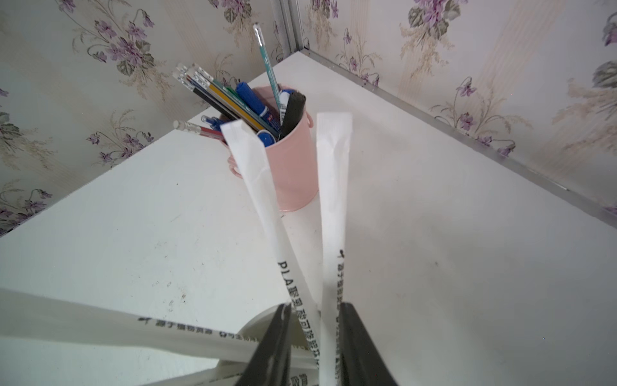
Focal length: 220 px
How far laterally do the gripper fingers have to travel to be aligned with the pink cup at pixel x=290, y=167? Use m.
Left by 0.023 meters.
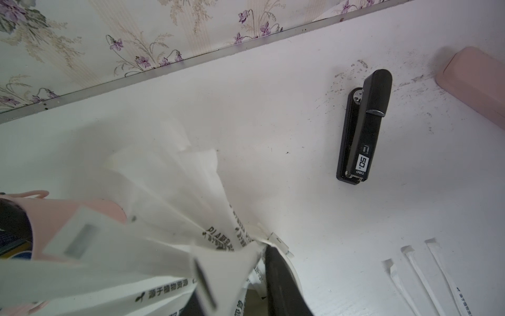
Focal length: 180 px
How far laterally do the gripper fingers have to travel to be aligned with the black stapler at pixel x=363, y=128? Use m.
Right by 0.154 meters.
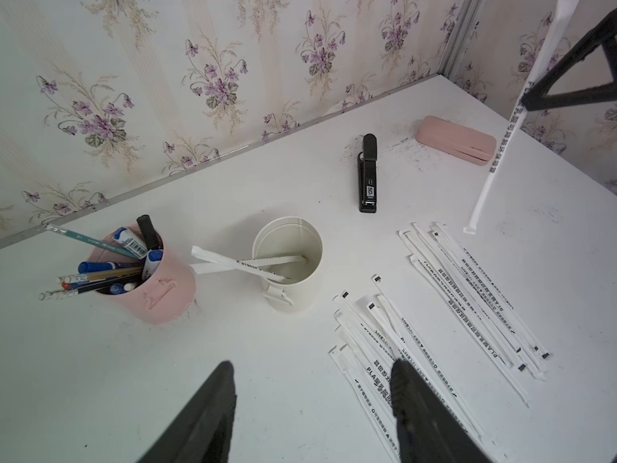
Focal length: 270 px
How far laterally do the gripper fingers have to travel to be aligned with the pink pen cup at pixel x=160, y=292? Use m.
Left by 0.204 meters.
